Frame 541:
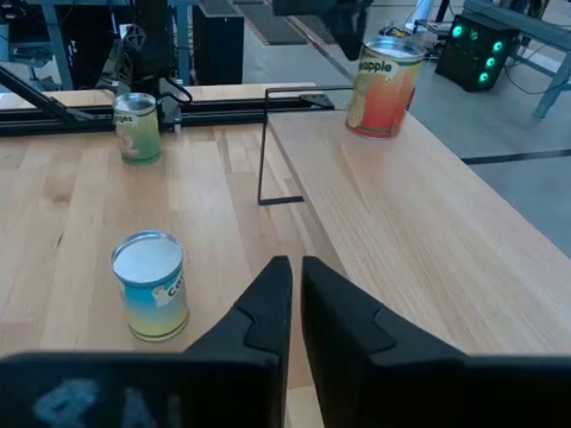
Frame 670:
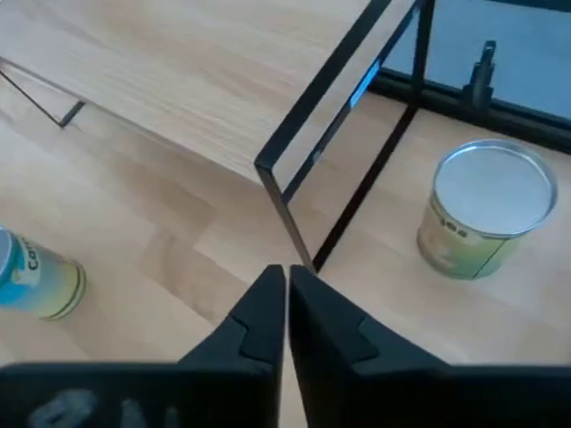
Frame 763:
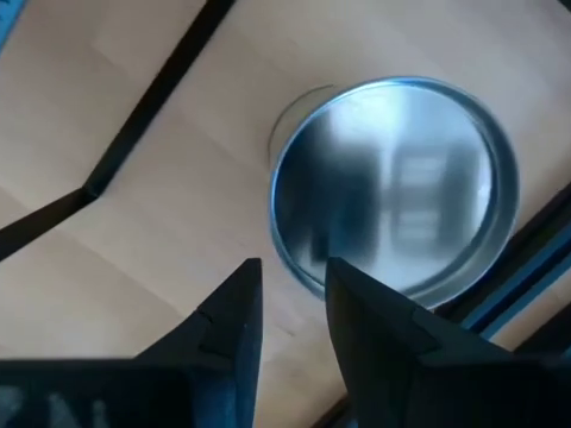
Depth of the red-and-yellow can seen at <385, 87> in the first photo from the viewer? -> 0.447 meters
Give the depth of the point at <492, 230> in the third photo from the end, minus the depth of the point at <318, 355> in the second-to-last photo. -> 0.290 meters
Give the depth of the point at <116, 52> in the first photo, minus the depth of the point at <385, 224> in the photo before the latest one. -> 0.304 meters
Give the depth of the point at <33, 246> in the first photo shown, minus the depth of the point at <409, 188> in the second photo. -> 0.104 meters
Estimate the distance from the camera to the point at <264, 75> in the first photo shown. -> 3.160 meters
